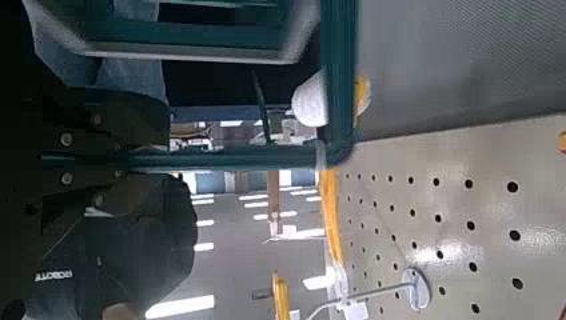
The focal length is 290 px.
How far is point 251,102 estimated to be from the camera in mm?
1522

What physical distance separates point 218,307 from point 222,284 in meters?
0.28

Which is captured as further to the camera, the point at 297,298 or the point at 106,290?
the point at 297,298

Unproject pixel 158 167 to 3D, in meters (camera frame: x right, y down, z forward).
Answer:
(-0.050, 0.002, 0.113)

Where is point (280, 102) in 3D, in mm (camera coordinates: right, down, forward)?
(-21, -336, 1584)

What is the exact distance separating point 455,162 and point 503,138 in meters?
0.04

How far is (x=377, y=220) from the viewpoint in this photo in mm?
308

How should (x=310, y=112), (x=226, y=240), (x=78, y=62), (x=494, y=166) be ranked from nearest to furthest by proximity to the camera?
1. (x=494, y=166)
2. (x=310, y=112)
3. (x=78, y=62)
4. (x=226, y=240)

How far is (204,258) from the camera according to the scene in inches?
152.51

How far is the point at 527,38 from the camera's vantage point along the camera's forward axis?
0.611ft

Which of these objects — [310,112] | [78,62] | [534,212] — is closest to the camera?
[534,212]

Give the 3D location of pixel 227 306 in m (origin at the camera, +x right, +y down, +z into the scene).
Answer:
(-0.677, 1.694, 3.411)

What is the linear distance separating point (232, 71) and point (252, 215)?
3170mm

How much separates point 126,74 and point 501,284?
0.99m

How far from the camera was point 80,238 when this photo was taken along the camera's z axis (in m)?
0.87

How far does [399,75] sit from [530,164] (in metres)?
0.18

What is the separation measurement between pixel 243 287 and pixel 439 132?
3.76 meters

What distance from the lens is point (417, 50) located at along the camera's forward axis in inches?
11.16

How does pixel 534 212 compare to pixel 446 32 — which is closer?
pixel 534 212

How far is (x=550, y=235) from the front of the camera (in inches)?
6.02

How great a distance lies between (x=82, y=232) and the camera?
0.87 meters

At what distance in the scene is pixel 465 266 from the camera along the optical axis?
0.20 metres

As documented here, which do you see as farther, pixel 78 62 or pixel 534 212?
pixel 78 62
